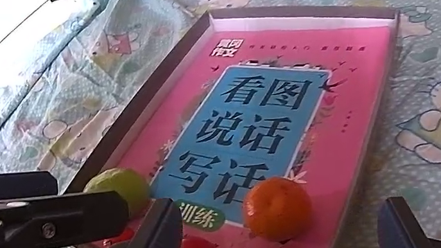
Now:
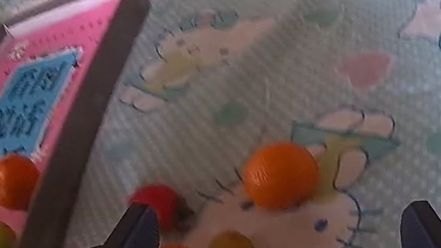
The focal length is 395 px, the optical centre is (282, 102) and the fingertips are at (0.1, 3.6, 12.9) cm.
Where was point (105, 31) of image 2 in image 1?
[379, 65]
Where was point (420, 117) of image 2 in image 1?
out of view
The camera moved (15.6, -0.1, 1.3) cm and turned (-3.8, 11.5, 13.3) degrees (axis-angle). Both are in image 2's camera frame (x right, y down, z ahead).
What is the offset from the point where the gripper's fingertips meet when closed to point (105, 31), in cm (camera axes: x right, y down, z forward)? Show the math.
Same point in image 1: (379, 65)
Lens distortion: too large to triangulate
Depth ≈ 29.9 cm
Right of the camera ≈ -14.6 cm
Down from the camera ≈ -5.9 cm
From the fingertips = (right, down, depth) - fingertips = (-14.6, -5.9, 29.9) - (0.1, 3.6, 12.9) = (-14.7, -9.5, 17.0) cm
If I closed now, would that point be between the fingertips? no
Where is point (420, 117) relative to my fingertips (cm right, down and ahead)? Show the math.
Same point in image 1: out of view, so can't triangulate
Depth ≈ 21.2 cm
Right of the camera ≈ 7.7 cm
Down from the camera ≈ 0.8 cm
From the fingertips = (right, down, depth) - fingertips = (7.7, 0.8, 21.2) - (0.1, 3.6, 12.9) = (7.6, -2.8, 8.3) cm
If I closed now, would that point be between the fingertips? no
